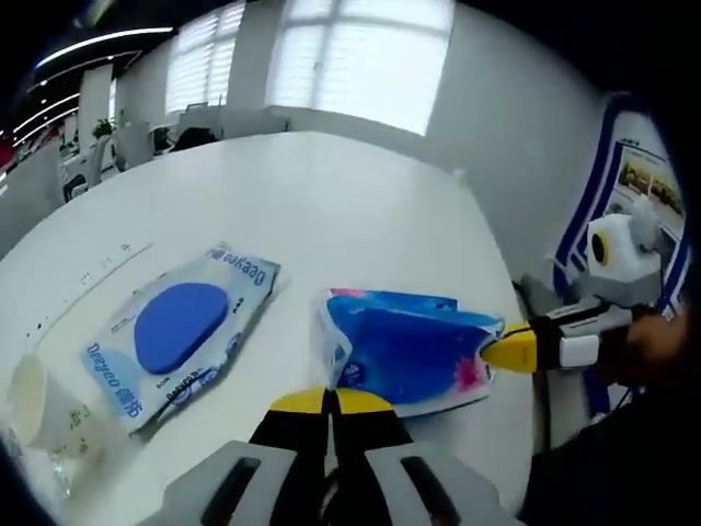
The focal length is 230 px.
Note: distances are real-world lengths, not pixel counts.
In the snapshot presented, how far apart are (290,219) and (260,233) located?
2.55 inches

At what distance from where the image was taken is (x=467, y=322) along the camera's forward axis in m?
0.129

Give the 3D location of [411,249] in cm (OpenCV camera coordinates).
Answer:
(11.5, -4.8, 36.8)

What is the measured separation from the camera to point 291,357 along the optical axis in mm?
194

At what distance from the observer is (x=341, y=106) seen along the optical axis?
1914 mm

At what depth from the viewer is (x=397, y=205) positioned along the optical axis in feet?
1.654

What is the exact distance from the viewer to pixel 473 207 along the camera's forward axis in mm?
680

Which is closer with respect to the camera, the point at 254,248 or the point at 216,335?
the point at 216,335

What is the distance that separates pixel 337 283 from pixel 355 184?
0.372m

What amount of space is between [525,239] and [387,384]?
2.258 metres

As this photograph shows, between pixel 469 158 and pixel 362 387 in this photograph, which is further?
pixel 469 158

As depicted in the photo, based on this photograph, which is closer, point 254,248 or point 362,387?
point 362,387

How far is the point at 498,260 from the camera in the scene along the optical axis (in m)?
0.426

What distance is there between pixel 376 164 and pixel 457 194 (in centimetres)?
32.5

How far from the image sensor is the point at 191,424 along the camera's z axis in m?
0.126

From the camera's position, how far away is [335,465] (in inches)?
5.09

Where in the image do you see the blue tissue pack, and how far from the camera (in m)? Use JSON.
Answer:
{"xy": [411, 353], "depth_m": 0.126}

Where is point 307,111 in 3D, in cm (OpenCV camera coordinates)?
(-37.1, -183.9, 204.9)
